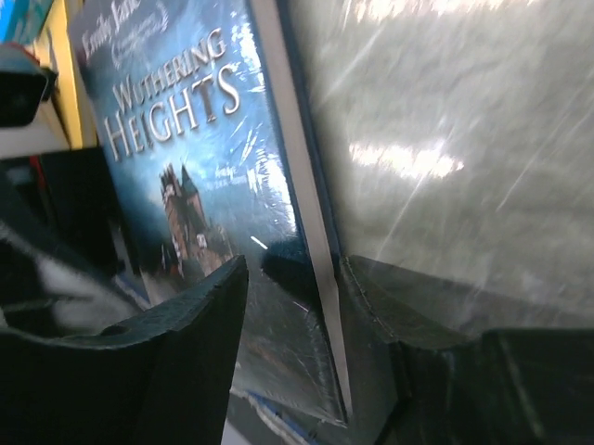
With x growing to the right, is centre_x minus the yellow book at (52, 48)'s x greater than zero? Yes.
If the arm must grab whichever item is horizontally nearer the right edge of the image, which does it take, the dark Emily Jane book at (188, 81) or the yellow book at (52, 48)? The dark Emily Jane book.
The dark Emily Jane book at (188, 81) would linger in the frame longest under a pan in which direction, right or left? Left.
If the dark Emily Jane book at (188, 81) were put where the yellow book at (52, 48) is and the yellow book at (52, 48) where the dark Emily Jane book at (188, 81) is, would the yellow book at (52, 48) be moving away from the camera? No.
